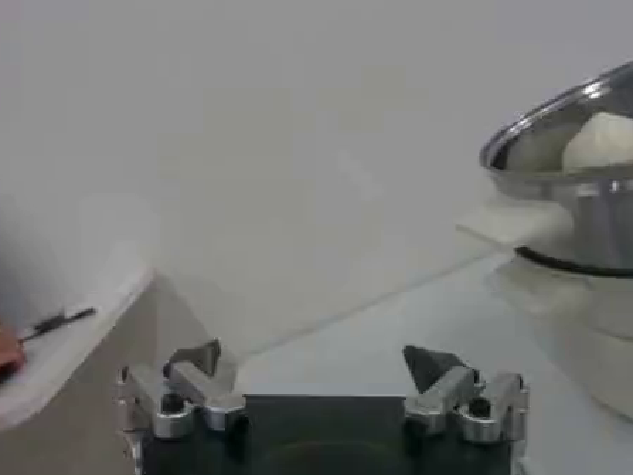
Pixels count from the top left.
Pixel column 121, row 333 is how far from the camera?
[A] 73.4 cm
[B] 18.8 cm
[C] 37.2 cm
[A] 73.4 cm
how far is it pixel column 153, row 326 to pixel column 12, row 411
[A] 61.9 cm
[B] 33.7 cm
[B] 33.7 cm
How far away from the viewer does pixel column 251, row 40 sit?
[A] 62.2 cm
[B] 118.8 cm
[A] 62.2 cm
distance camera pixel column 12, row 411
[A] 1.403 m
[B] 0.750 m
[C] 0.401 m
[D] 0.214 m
[C] 0.401 m
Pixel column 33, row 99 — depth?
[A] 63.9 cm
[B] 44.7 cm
[A] 63.9 cm
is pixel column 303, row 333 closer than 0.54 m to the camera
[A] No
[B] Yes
[A] No
